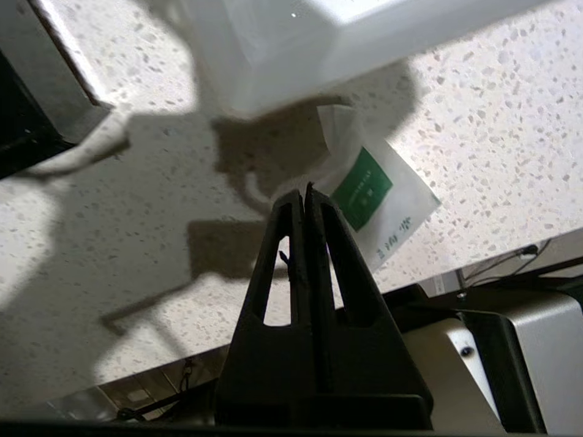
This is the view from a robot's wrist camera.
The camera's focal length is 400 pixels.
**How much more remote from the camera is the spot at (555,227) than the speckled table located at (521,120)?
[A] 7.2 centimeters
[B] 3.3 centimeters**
[B] 3.3 centimeters

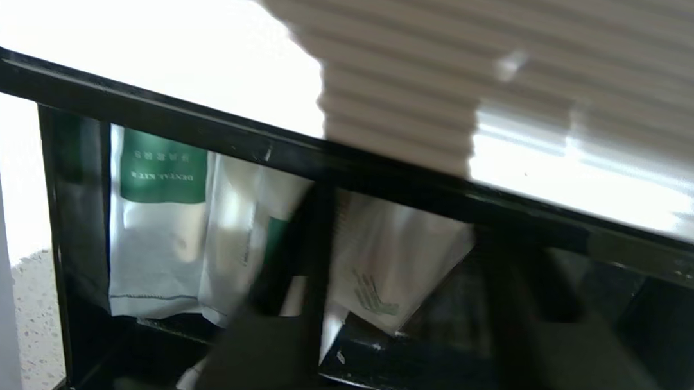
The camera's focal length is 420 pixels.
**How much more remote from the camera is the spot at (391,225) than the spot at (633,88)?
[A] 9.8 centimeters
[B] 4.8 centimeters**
[B] 4.8 centimeters

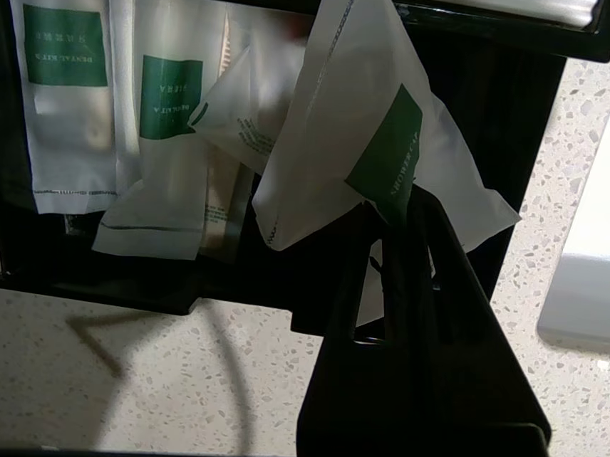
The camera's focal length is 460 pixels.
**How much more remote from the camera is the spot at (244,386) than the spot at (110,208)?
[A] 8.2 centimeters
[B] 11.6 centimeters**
[A] 8.2 centimeters

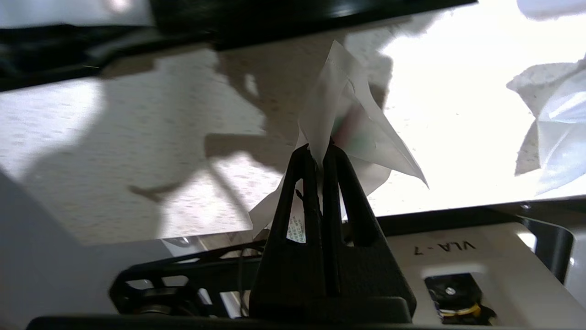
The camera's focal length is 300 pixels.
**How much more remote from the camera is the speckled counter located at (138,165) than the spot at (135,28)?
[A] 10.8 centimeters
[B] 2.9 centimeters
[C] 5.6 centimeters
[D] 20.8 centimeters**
[C] 5.6 centimeters

